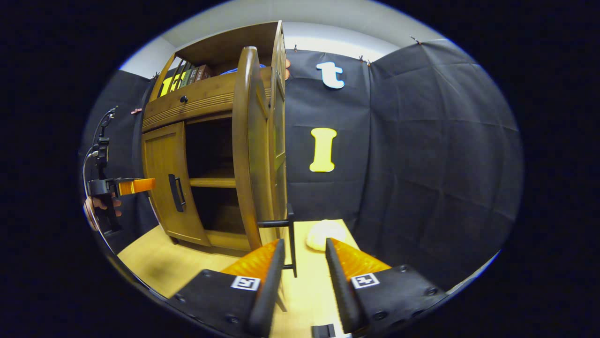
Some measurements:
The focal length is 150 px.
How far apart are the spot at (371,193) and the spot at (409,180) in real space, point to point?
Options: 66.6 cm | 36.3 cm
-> 36.3 cm
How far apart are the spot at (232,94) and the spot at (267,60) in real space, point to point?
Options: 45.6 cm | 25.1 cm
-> 45.6 cm
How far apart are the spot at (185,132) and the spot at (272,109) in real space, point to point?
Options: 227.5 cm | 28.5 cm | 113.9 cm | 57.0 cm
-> 28.5 cm
